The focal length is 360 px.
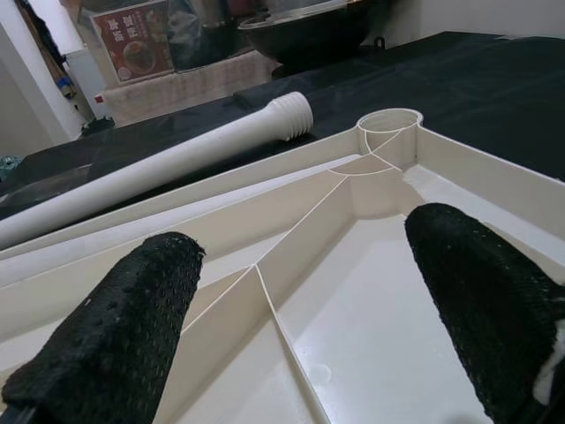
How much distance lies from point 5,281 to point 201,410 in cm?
18.2

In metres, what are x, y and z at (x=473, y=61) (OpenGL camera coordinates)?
(0.253, 0.201, -0.477)

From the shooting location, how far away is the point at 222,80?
0.984 metres

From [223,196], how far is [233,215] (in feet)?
0.179

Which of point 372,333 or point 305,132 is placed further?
point 305,132

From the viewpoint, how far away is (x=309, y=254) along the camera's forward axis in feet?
0.703

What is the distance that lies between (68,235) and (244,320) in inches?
7.35

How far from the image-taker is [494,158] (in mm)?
211

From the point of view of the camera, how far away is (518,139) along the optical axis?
27.4 centimetres

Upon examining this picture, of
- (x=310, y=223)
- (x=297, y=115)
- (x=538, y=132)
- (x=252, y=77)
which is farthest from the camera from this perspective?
(x=252, y=77)

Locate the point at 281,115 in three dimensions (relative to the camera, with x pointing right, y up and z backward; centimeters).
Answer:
(-0.5, 10.0, -37.4)

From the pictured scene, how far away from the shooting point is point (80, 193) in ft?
1.073

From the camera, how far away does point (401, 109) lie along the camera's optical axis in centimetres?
30.4

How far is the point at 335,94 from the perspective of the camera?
48.5 centimetres

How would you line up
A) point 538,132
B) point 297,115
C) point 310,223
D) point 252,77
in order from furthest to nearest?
point 252,77, point 297,115, point 538,132, point 310,223

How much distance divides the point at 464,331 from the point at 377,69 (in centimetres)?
53.9

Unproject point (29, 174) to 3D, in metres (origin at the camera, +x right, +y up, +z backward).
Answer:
(-0.366, 0.052, -0.505)

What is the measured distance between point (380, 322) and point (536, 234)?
0.101 m

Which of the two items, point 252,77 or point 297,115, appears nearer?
point 297,115

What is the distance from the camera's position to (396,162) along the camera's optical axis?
27.5 centimetres

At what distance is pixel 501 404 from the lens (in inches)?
2.64

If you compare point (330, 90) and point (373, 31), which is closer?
point (330, 90)

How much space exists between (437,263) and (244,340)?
119 mm
